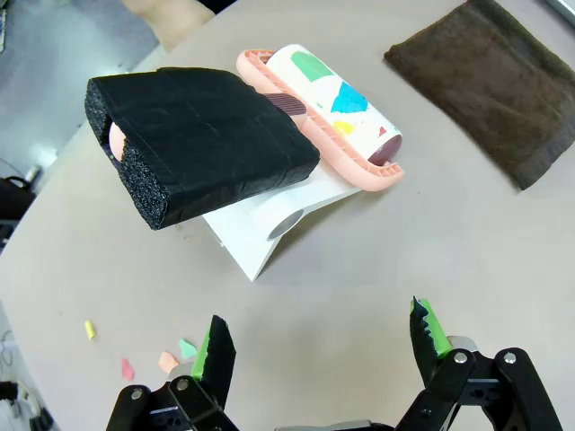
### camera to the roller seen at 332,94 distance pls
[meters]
0.18

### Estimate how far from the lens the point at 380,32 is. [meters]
0.25

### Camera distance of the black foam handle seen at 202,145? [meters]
0.11

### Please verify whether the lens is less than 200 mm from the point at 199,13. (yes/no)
No

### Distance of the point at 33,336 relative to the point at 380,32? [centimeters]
50

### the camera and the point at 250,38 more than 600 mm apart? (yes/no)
No

